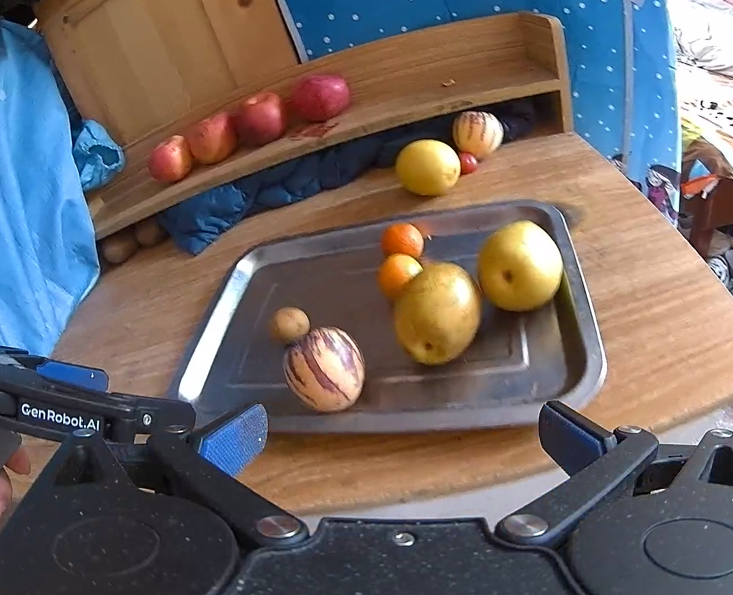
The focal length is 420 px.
Q: Check if the spot at (315, 172) is closer to camera than the spot at (386, 454).
A: Nope.
Q: Given the spot at (451, 229) and the spot at (309, 203), return the one farther from the camera.
A: spot at (309, 203)
Q: distance camera the spot at (323, 109)
Measure in cm. Just the number.
A: 45.1
Q: Quick one: depth of the spot at (115, 5), in cm? Just the number.
A: 39.7
Q: Depth of the spot at (187, 303) from the viewer, in cm? Just the number.
A: 40.9
